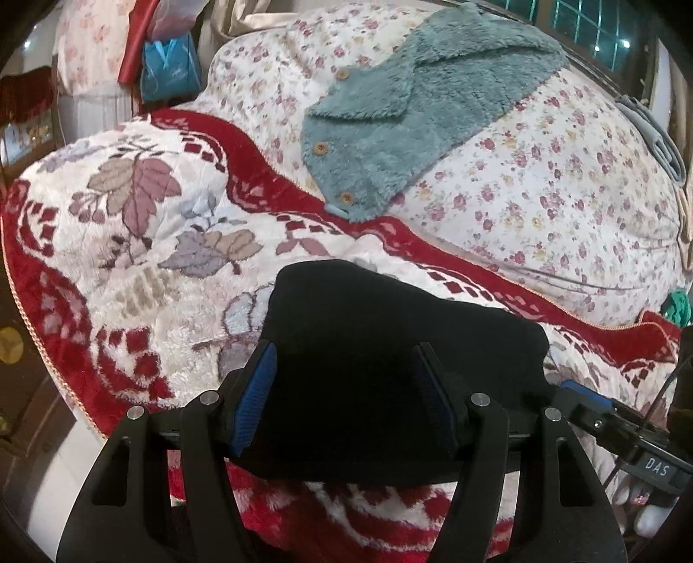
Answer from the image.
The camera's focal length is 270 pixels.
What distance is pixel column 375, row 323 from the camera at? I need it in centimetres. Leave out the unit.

17.7

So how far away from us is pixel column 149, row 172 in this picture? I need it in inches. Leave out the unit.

11.5

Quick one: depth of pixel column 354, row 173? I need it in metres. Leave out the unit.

0.459

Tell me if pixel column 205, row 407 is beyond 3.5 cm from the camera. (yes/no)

Yes

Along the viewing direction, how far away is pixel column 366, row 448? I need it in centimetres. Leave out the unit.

12.6

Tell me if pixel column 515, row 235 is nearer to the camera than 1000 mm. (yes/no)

Yes

